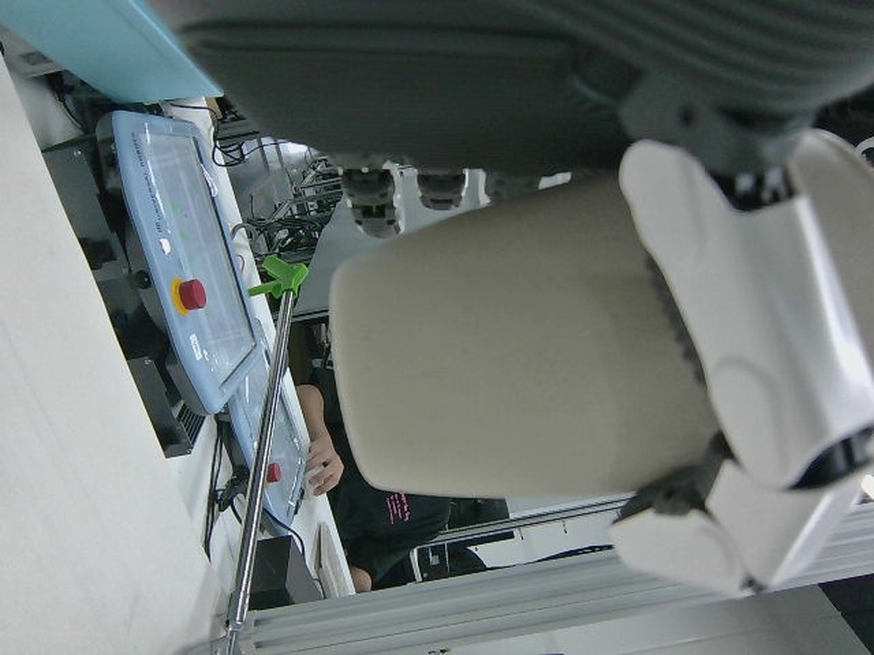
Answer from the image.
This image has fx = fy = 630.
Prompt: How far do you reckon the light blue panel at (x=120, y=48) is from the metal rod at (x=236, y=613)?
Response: Around 20 inches.

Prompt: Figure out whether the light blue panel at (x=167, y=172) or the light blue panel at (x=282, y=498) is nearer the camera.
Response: The light blue panel at (x=167, y=172).

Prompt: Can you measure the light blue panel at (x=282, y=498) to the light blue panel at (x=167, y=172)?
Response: Around 22 inches.

